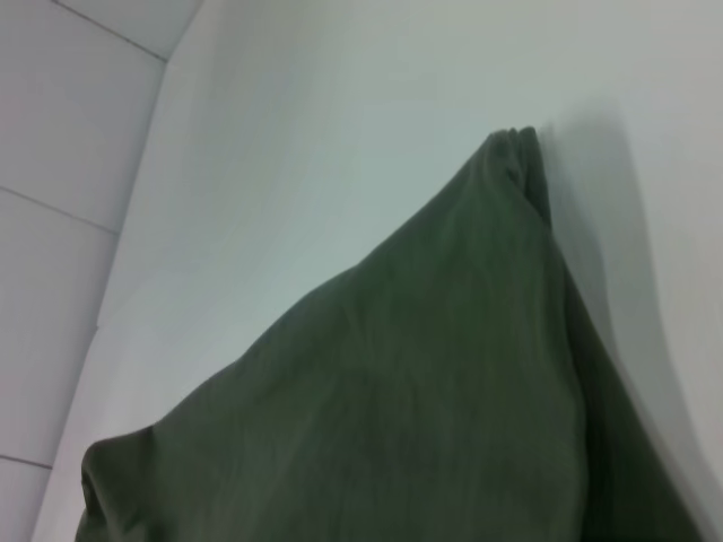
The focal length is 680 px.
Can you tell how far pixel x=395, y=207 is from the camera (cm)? 38.8 centimeters
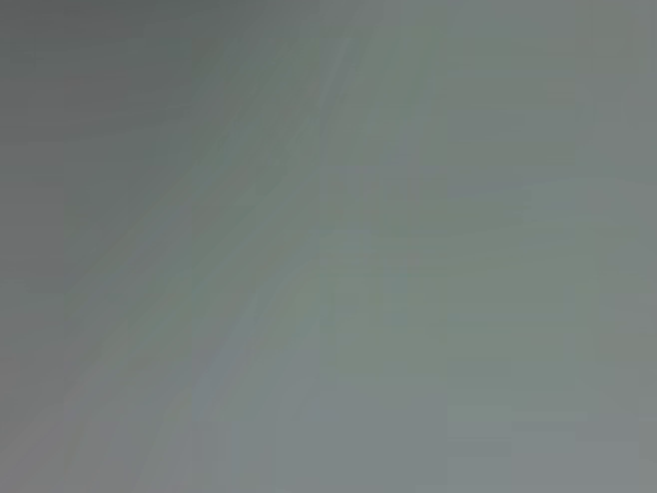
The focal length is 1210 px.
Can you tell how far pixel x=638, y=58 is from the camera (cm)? 56.3 centimeters
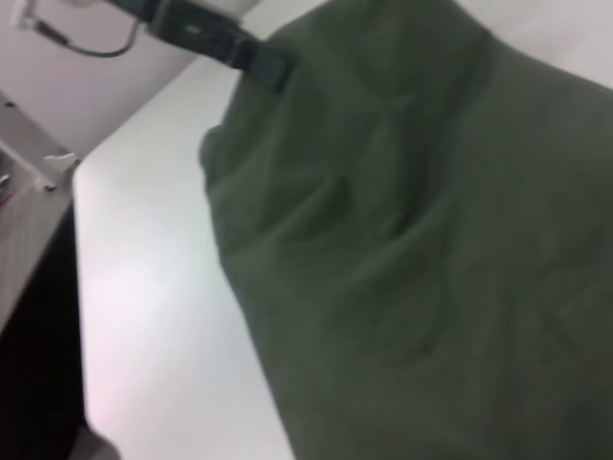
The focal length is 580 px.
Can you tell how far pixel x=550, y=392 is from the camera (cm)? 20.5 centimeters
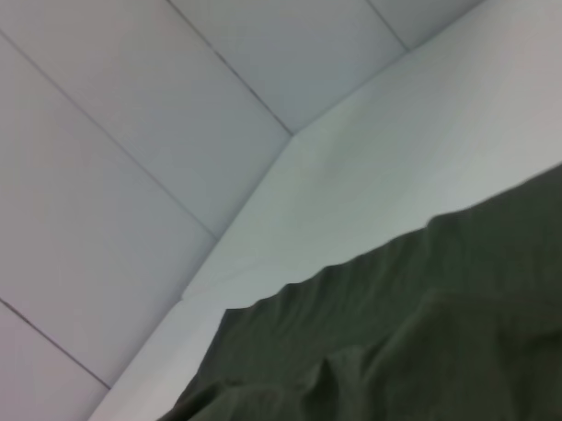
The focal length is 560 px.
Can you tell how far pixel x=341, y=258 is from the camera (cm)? 64.7 centimeters
